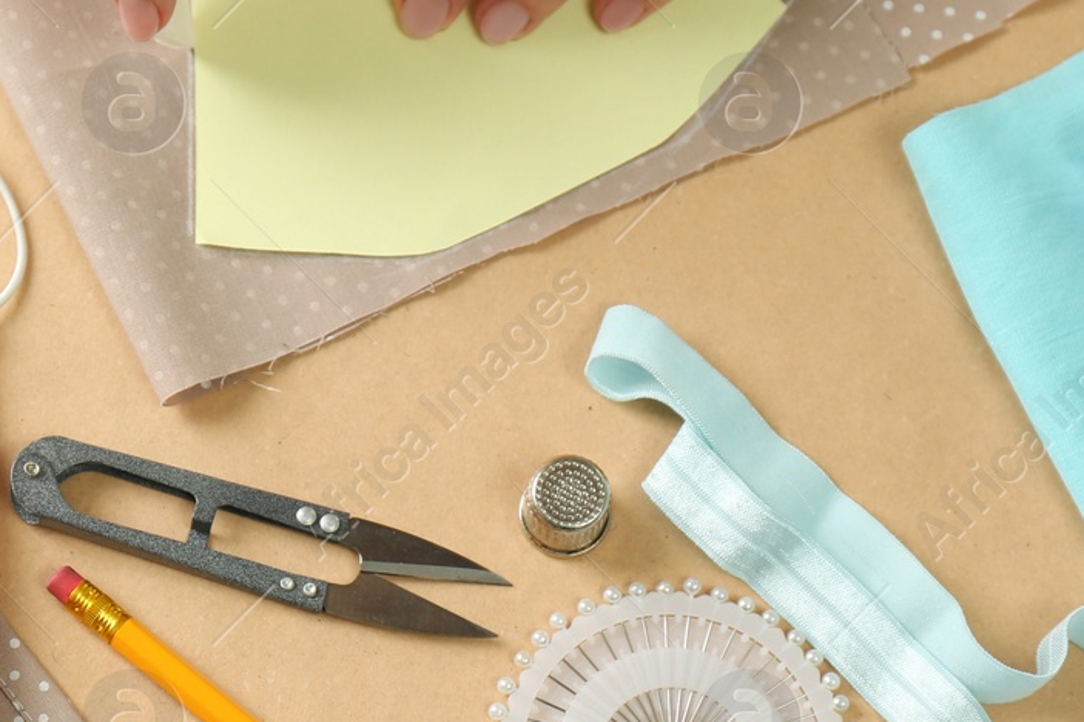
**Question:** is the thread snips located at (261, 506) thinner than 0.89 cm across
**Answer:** no

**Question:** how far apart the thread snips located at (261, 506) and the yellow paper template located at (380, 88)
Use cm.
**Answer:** Somewhere around 9.3 cm.

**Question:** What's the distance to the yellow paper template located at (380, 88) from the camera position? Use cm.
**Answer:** The yellow paper template located at (380, 88) sits about 43.9 cm away.

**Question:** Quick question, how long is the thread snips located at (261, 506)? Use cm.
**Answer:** Probably 10.0 cm.

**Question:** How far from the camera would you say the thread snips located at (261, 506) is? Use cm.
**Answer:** 41.7 cm or so.

